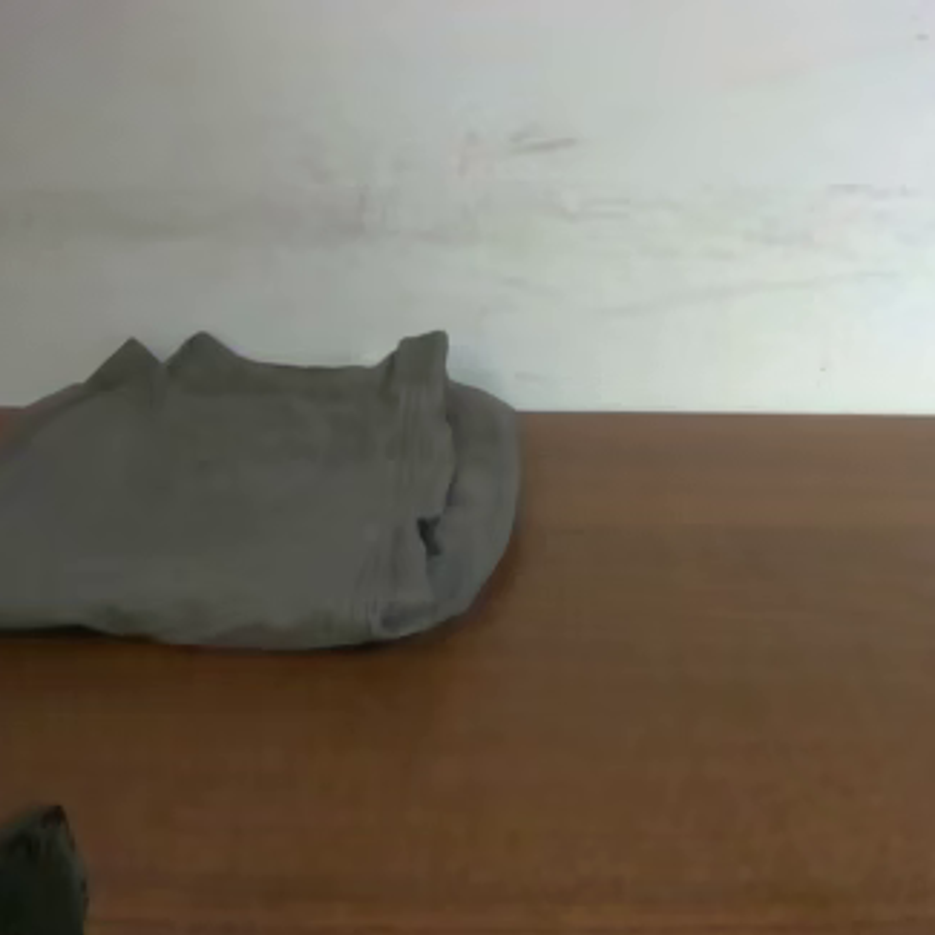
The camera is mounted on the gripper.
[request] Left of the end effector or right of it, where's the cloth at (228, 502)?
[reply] Left, no doubt.
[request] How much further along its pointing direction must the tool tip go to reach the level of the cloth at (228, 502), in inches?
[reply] Roughly 14.0 in ahead of the tips.
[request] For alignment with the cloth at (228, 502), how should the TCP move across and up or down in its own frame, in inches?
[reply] You'd move 6.2 in left and 5.0 in down.
